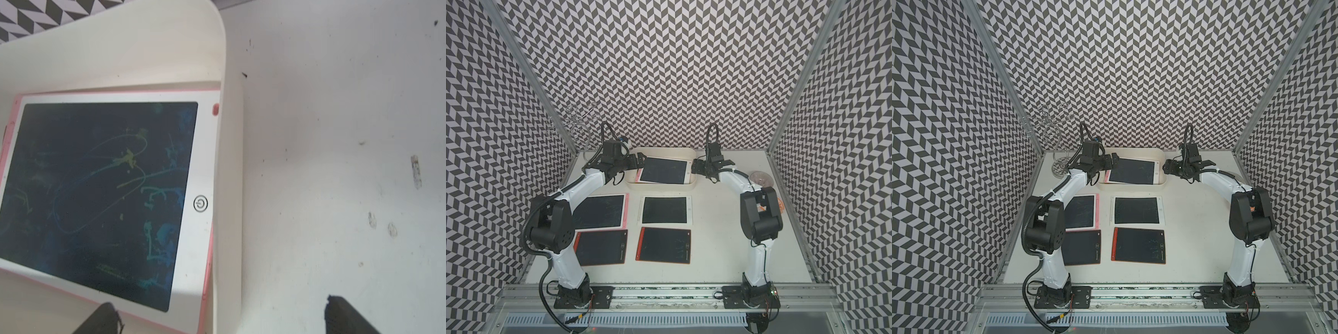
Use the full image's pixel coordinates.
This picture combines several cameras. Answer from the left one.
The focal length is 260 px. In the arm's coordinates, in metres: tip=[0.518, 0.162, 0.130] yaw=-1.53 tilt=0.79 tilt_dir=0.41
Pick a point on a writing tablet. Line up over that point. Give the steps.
Writing tablet: at (93, 200)
Going straight down, the gripper lands at: (251, 276)
Gap right in the image ≈ -0.145 m
Gap up in the image ≈ 0.059 m
Image right, in the arm's axes = (cos(yaw), sin(yaw)) = (cos(-1.53), sin(-1.53)) = (0.041, -0.999)
Image up, in the arm's axes = (-sin(yaw), cos(yaw)) = (0.999, 0.041)
Move = gap right × image right + gap up × image up = -0.145 × (0.041, -0.999) + 0.059 × (0.999, 0.041) = (0.053, 0.147) m
New position = tip + move = (0.518, 0.162) + (0.053, 0.147) = (0.571, 0.309) m
Distance to move = √(0.053² + 0.147²) = 0.156 m
Lined up before the move (within 0.02 m)? 0.156 ≥ 0.02, so no
